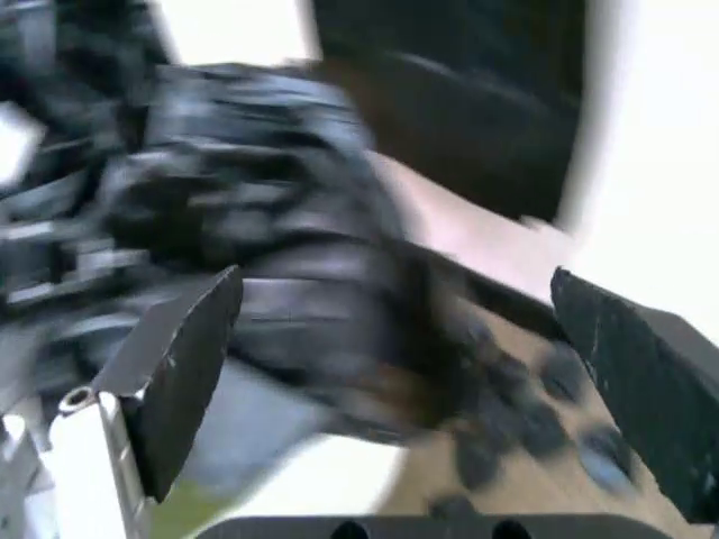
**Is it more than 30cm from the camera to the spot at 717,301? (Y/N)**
Y

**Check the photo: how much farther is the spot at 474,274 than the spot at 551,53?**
Relative to the spot at 551,53, the spot at 474,274 is further back by 29.2cm.

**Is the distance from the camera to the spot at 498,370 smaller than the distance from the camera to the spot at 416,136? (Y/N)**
N

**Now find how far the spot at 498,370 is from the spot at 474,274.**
The direct distance between the spot at 474,274 and the spot at 498,370 works out to 11.5cm.

